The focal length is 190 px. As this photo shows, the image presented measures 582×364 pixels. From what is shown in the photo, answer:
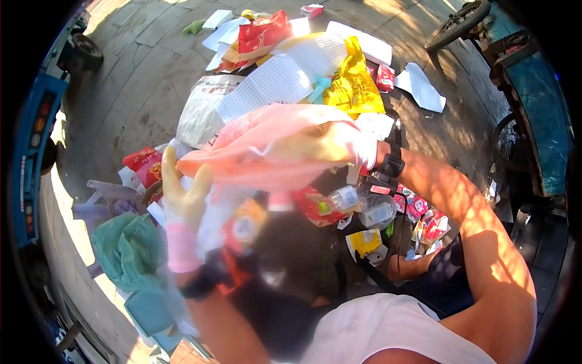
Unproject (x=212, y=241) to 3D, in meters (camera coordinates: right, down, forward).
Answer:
(-0.271, 0.152, 0.537)

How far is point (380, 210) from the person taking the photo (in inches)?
24.16

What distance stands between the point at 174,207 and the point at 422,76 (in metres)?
1.005

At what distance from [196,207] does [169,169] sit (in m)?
0.081

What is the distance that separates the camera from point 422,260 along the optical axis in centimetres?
42.3

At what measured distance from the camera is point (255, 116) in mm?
274

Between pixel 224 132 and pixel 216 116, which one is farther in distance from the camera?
pixel 216 116

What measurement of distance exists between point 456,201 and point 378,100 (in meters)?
0.467

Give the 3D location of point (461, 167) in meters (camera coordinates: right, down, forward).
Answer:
(0.818, -0.131, 0.655)

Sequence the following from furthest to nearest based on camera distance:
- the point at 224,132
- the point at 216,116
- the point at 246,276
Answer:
the point at 246,276 > the point at 216,116 > the point at 224,132

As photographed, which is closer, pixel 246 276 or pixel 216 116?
pixel 216 116

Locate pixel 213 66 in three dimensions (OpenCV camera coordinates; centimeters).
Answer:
(-32.5, -49.3, 54.4)

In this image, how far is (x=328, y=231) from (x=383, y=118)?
0.437 m

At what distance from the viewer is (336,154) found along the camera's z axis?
27.2 centimetres

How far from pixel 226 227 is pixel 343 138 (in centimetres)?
43.7

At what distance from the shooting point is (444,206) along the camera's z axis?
0.259 m

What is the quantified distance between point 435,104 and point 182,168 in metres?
0.978

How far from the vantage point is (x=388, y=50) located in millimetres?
554

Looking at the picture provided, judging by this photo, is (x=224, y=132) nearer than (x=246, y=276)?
Yes

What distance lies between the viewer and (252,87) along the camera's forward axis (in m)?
0.478

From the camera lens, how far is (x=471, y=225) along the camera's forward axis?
19.5 cm

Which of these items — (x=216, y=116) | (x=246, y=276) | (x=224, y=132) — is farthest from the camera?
(x=246, y=276)

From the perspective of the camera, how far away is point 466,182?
0.731ft
